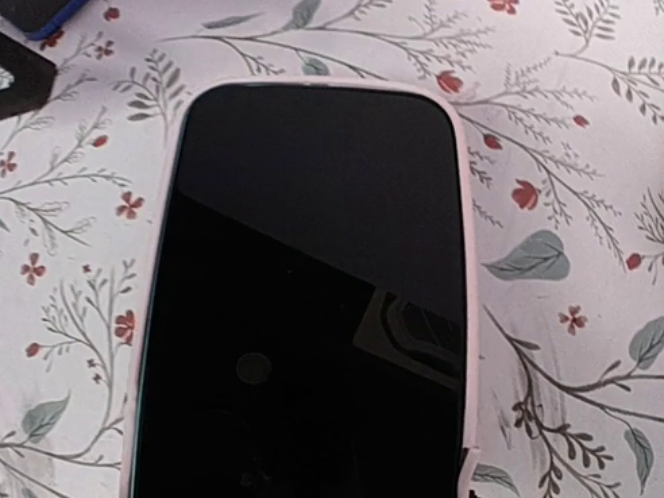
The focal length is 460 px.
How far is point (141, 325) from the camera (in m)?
0.10
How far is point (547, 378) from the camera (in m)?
0.14
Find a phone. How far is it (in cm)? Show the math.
Location: (311, 355)
Opposite edges: (144, 342), (474, 376)
Span in the image = √((474 - 144)² + (376 - 342)²) = 332 px
Actual span ≈ 7.2 cm
Distance from the camera = focal length × actual span / span in the image = 460 × 7.2 / 332 = 10.0 cm
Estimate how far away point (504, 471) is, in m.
0.14
